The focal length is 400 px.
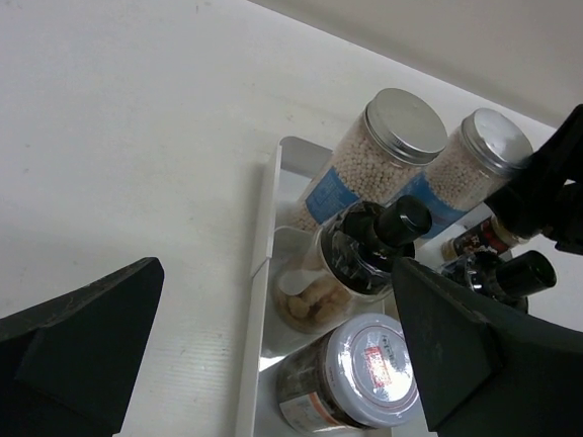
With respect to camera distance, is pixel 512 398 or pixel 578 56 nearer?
pixel 512 398

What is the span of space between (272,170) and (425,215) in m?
0.160

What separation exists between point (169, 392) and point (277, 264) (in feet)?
0.424

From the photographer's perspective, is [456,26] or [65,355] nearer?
[65,355]

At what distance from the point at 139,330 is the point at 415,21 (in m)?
0.625

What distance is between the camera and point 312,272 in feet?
0.858

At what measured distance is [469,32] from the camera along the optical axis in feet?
2.006

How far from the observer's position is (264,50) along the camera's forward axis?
0.501 m

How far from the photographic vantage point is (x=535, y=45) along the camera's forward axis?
2.050 feet

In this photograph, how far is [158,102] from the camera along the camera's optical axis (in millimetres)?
387

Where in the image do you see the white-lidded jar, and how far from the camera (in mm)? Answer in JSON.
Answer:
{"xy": [362, 369], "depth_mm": 211}

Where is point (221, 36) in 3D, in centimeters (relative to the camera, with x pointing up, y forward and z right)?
(22.1, 48.0, -8.6)

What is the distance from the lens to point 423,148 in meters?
0.251

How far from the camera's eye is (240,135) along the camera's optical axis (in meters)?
0.406

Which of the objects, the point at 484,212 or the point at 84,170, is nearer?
the point at 84,170

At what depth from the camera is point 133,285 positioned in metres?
0.122

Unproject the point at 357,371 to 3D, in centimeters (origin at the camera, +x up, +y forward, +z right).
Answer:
(-8.2, 21.0, 3.5)

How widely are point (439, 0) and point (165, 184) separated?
19.26 inches
